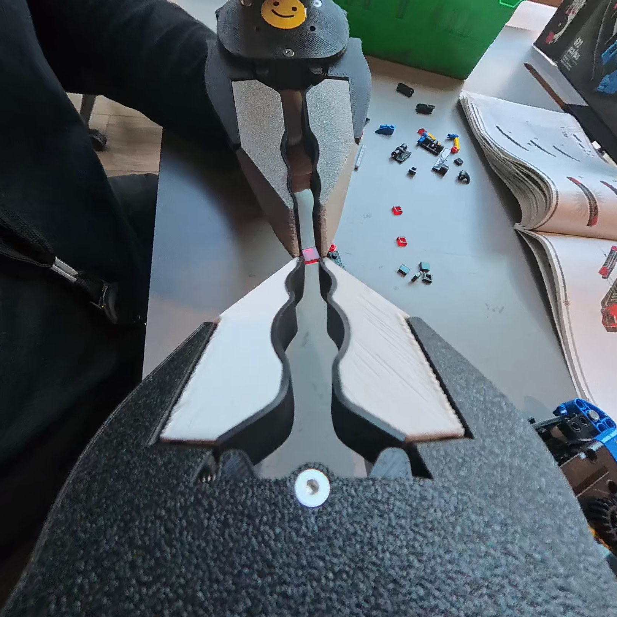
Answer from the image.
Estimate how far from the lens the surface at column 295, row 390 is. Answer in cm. 20.4 cm.
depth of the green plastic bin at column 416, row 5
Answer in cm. 36.4 cm.
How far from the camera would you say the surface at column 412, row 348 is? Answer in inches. 3.4 in.
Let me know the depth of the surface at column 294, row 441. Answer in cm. 19.2 cm.
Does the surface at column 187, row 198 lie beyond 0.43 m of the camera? No.
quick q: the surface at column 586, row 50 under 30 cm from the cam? No.
